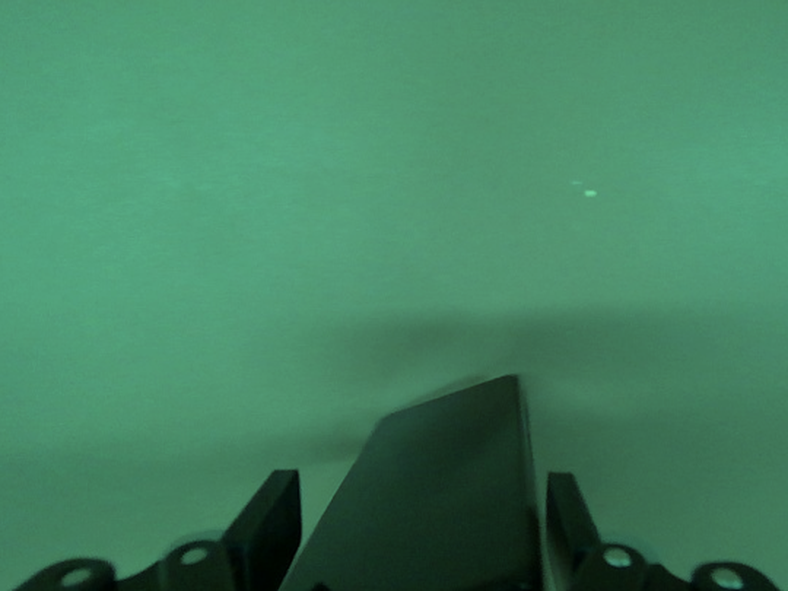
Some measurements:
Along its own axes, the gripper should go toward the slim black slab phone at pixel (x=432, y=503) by 0 centimetres to the right and 1 centimetre down.
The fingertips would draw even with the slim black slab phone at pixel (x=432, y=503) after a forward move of 2 centimetres.
